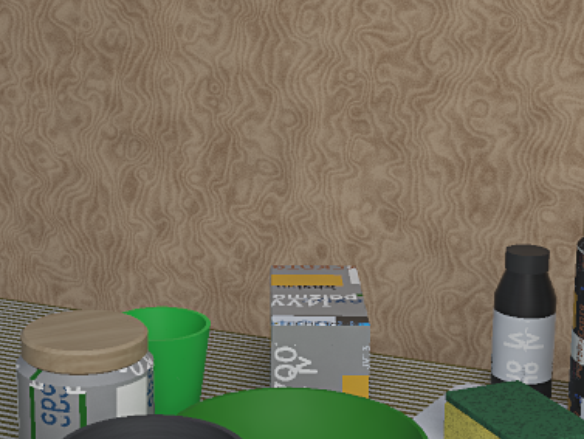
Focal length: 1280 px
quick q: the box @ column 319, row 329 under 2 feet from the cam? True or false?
false
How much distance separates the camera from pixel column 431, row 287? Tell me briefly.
It's about 4.1 feet away.
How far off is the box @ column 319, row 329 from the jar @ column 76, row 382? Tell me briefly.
Approximately 0.6 feet.
